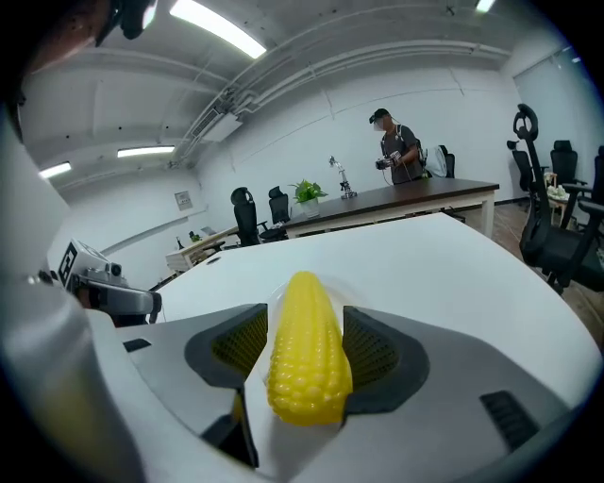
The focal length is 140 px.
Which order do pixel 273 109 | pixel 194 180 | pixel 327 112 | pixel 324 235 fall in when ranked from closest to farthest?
pixel 324 235
pixel 327 112
pixel 273 109
pixel 194 180

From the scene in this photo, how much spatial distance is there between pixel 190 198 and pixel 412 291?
563.4 cm

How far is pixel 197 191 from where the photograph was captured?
422.6 cm

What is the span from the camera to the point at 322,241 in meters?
0.408

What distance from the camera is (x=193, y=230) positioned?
13.362ft

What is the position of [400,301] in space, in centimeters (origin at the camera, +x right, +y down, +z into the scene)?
(11.6, 7.5, 14.1)

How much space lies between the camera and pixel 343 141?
2.224m

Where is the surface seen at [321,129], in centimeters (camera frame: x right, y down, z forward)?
(35.6, -200.8, 228.5)

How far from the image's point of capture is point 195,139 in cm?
276.4

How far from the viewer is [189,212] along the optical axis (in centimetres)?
395.0

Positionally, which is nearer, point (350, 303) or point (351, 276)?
point (350, 303)

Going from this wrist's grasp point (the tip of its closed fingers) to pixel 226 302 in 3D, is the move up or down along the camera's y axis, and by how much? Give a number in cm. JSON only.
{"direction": "down", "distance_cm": 7.6}

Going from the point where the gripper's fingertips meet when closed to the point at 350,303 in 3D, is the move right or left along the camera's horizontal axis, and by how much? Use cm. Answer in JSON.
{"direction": "right", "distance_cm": 6.8}

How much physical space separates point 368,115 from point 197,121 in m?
3.255

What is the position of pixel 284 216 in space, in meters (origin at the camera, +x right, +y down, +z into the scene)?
(-0.333, -0.397, 2.669)

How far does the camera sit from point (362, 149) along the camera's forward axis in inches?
84.56

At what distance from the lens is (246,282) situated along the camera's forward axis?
1.009 ft

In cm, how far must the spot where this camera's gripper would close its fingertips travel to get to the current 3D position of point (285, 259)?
25.8

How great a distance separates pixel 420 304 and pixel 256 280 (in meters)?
0.296

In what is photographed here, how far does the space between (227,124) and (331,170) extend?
98.31 inches

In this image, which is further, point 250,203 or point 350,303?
point 250,203

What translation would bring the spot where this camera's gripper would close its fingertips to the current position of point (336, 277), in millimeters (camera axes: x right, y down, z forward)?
(64, 14, 122)

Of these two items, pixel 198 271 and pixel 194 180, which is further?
pixel 194 180

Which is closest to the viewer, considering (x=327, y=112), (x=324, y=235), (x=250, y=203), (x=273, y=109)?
(x=324, y=235)

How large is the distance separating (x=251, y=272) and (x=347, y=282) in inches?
9.82

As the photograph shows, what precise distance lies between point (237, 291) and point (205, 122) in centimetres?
363.3

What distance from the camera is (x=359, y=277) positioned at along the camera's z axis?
0.685 ft
